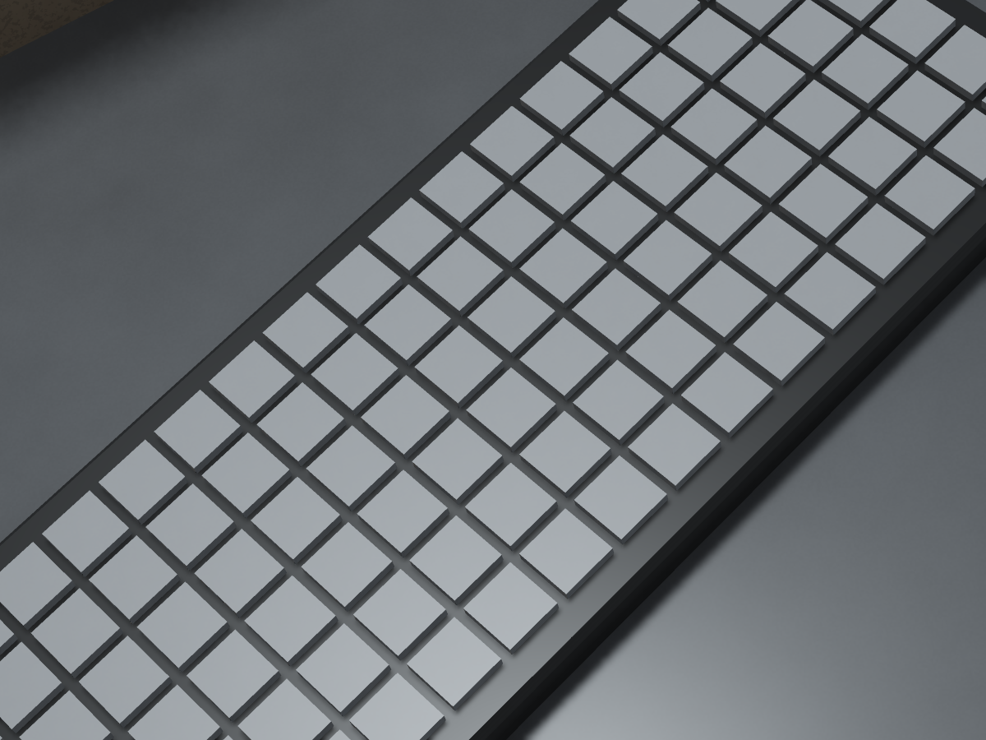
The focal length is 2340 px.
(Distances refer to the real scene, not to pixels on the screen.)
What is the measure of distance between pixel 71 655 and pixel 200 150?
16.1 cm

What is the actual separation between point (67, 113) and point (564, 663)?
0.232 metres

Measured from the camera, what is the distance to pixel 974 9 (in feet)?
2.044

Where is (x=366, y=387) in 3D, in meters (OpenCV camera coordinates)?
(-0.032, 0.004, 0.592)

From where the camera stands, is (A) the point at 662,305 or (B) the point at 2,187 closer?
(A) the point at 662,305

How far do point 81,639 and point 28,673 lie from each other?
15 mm

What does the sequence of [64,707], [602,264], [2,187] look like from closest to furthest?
[64,707] < [602,264] < [2,187]

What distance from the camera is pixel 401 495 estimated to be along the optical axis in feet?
1.887

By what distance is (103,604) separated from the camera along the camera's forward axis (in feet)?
1.892

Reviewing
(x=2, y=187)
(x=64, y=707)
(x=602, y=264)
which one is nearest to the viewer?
(x=64, y=707)

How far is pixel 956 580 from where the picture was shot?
56.0cm

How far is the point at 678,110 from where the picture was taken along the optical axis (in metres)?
0.620

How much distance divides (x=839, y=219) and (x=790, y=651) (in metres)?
0.113

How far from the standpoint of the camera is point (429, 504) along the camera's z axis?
573mm

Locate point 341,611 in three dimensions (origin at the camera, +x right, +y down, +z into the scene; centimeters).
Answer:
(-3.7, 5.8, 56.6)

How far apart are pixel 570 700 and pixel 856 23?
200 millimetres

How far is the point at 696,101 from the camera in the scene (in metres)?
0.623

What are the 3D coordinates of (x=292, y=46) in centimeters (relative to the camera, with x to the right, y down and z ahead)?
(-5.8, -9.3, 67.1)

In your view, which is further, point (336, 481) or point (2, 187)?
point (2, 187)

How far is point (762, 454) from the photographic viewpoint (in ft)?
1.869

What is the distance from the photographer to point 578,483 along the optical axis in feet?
1.873

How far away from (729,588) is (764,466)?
0.102 ft
